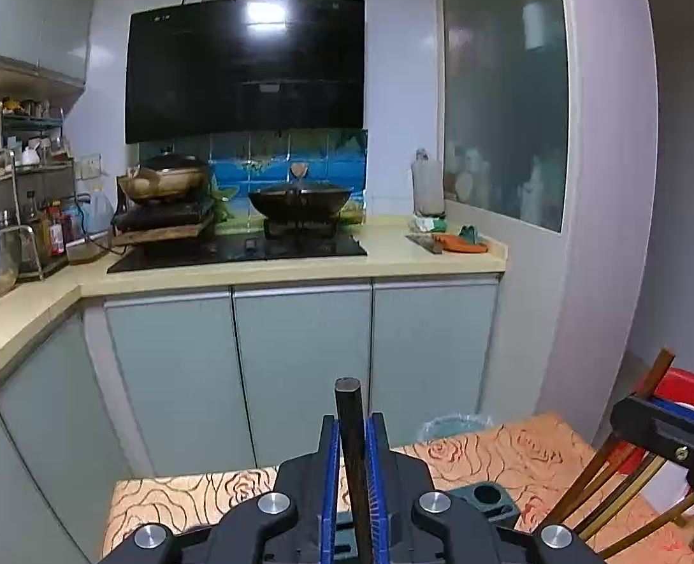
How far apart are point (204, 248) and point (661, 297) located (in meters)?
2.25

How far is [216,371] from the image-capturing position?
1.03 m

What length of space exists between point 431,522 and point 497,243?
3.757ft

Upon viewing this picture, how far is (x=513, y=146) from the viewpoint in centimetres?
101.0

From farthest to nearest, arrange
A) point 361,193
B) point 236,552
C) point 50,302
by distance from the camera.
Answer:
point 361,193
point 50,302
point 236,552

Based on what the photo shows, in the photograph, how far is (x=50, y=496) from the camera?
1.910 feet

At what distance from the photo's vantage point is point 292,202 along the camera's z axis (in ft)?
3.53

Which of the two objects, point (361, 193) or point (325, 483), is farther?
point (361, 193)

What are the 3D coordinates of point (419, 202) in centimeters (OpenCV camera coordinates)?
(28.2, -31.3, 150.2)

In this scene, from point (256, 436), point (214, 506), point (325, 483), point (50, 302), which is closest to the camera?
point (325, 483)

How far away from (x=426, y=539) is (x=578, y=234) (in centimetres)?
89.9

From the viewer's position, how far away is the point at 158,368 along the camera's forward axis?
99.7cm

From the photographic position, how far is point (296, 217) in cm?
116.6

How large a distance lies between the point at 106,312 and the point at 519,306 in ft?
3.71

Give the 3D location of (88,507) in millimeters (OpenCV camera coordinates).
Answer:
(-686, 565, 737)

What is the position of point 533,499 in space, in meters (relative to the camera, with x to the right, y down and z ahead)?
(0.230, 0.258, 0.385)

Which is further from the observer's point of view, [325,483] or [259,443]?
[259,443]

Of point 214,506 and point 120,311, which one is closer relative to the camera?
point 214,506

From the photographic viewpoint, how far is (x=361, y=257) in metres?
1.08

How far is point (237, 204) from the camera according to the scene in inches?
57.11

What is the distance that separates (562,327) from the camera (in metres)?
0.85

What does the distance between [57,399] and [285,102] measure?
1.15m

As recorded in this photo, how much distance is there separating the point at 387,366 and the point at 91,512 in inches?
37.44
